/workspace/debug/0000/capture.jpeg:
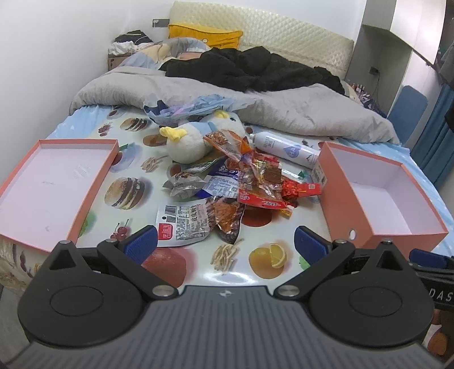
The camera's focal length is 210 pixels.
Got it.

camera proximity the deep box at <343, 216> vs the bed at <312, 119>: the deep box
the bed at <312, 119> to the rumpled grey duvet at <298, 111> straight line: 0.072 m
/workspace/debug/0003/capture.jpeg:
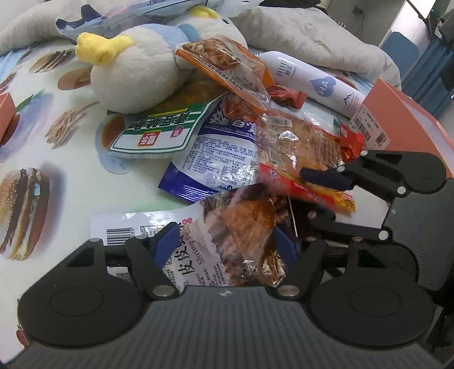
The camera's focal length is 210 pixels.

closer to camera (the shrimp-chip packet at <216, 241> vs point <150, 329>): point <150, 329>
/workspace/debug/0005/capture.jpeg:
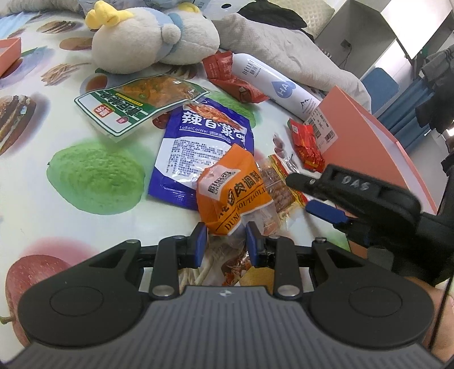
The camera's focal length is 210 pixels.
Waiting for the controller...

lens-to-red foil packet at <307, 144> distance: 0.350 m
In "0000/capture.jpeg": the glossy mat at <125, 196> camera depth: 0.420 m
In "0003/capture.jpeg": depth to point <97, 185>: 0.165 m
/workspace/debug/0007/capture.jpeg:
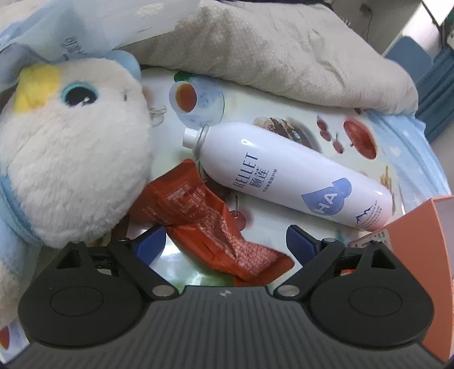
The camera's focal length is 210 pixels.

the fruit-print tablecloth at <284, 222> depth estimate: 0.198 m
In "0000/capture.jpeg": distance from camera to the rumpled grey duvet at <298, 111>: 0.780 m
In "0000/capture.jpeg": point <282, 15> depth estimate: 1.502 m
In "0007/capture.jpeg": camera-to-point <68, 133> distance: 0.077 m
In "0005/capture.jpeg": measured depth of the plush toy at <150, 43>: 0.208 m
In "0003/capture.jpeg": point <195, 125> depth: 0.160 m
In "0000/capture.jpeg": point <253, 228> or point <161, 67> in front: point <253, 228>
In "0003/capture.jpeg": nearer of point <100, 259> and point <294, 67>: point <100, 259>
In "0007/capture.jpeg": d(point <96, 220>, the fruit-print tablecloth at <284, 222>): 0.163 m
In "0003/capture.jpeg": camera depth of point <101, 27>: 0.178 m
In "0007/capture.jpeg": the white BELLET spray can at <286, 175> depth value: 0.165 m
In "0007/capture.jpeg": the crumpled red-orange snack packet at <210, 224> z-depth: 0.153 m
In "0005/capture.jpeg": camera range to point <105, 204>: 0.148 m
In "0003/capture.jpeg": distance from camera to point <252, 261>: 0.141 m
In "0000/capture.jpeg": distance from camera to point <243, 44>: 1.685 m
